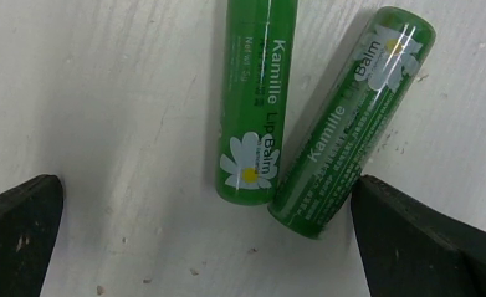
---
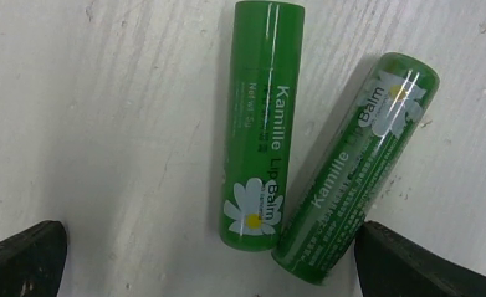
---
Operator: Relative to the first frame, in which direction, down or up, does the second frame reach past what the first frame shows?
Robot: up
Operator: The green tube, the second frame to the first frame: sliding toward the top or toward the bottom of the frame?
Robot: toward the top
